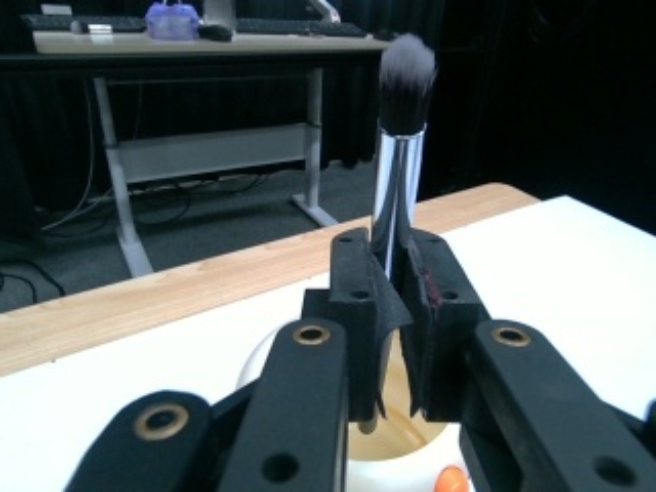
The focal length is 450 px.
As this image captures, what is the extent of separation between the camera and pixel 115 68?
0.88 m

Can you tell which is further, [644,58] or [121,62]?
[644,58]

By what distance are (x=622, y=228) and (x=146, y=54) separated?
0.89 meters

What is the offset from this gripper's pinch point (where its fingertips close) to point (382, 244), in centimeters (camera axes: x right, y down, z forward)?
(-0.1, -0.8, -1.5)

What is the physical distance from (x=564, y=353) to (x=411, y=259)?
298 millimetres

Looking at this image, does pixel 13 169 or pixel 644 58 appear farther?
pixel 13 169

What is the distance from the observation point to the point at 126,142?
1458 mm

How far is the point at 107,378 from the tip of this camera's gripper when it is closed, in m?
0.25

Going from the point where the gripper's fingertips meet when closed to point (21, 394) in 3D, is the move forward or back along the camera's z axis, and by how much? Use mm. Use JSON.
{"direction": "forward", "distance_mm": 166}

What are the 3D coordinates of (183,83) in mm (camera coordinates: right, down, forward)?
(-474, -535, 1474)

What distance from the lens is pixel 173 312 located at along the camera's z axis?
0.38 meters

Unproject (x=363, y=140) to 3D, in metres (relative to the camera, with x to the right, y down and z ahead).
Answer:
(0.187, -0.544, 2.298)

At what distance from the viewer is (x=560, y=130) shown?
1.24 meters

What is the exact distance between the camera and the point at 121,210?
4.952ft

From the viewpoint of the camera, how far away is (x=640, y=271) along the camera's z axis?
43.1 cm

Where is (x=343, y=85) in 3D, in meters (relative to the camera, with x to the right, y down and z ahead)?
(0.073, -0.749, 2.071)

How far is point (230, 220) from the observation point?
1874mm

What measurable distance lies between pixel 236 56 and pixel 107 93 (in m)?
0.58

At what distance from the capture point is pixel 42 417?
26.6 cm

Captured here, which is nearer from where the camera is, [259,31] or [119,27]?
[119,27]

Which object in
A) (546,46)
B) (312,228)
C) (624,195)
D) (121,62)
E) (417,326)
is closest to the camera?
(417,326)

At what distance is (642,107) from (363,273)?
1245 millimetres

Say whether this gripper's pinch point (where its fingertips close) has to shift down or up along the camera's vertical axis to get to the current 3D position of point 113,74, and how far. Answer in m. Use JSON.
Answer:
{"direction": "up", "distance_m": 0.345}

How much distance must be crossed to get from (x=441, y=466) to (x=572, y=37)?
1351mm

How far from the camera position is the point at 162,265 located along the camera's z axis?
5.171 feet

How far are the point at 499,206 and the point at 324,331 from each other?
0.57 metres

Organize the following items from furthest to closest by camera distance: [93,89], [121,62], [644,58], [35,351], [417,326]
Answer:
[93,89] → [644,58] → [121,62] → [35,351] → [417,326]
